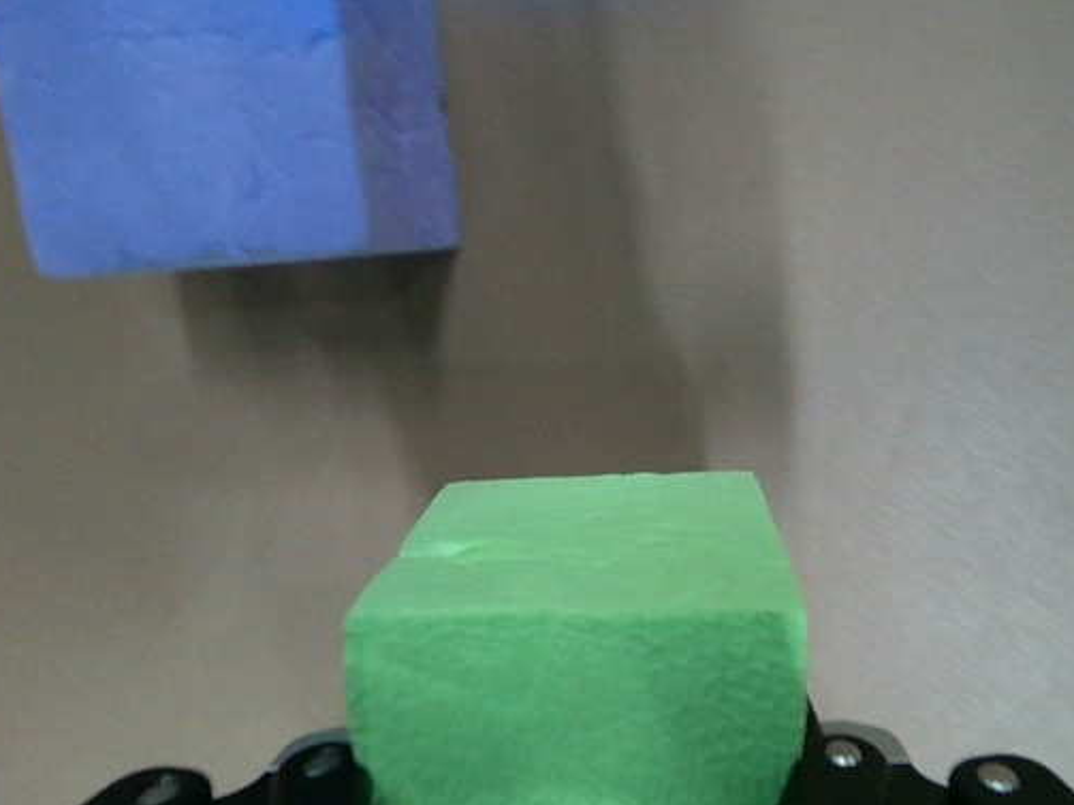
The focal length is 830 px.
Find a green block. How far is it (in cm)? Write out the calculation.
Pixel: (575, 652)
Edge pixels: (349, 676), (803, 676)
Apparent span = 803 - 349 = 454 px
Actual span ≈ 5.8 cm
Distance = focal length · actual span / apparent span = 830 · 5.8 / 454 = 10.6 cm
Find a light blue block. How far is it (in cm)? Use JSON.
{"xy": [214, 50], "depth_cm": 13.3}
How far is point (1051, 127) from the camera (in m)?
0.177
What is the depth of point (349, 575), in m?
0.215
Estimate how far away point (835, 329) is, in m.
0.190
